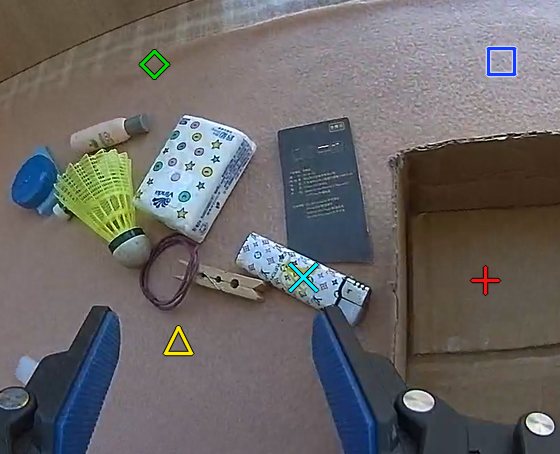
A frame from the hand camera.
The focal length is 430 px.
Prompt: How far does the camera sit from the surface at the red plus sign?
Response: 21.6 centimeters

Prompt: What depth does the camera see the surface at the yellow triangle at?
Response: 26.1 centimeters

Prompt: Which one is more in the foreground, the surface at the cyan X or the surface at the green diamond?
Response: The surface at the cyan X

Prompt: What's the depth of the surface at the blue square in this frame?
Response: 26.1 centimeters

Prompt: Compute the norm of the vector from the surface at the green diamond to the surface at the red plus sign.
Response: 31.8 centimeters

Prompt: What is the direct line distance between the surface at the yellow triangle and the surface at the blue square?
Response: 29.0 centimeters

